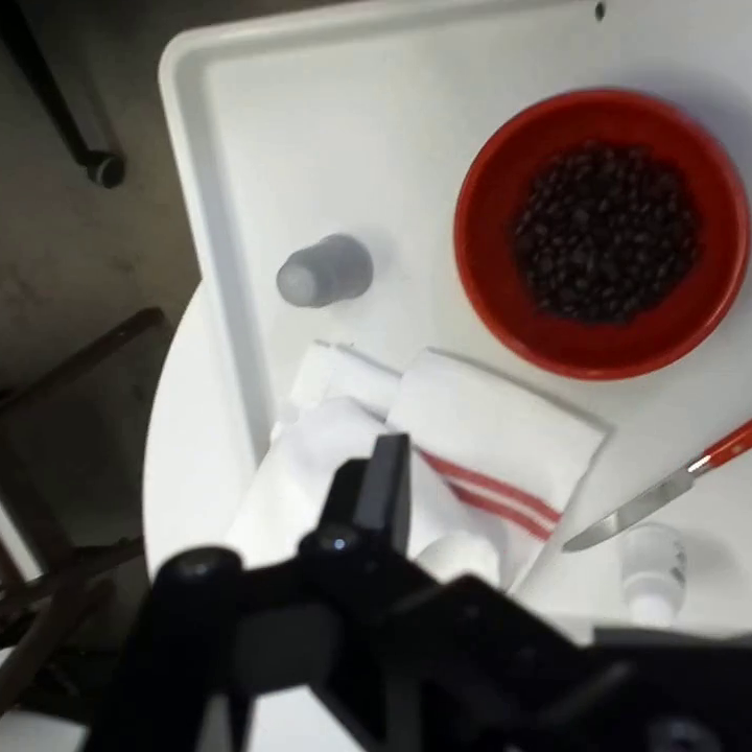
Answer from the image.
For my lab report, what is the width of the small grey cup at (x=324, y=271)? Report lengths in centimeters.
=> 3.9
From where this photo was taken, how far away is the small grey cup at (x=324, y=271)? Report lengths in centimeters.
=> 48.2
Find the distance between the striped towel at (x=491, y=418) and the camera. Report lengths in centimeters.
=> 53.0
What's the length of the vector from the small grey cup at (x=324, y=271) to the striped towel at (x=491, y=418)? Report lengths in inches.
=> 5.9
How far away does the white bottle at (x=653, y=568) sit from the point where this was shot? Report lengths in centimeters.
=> 50.2
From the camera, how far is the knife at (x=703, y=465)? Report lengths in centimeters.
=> 50.5
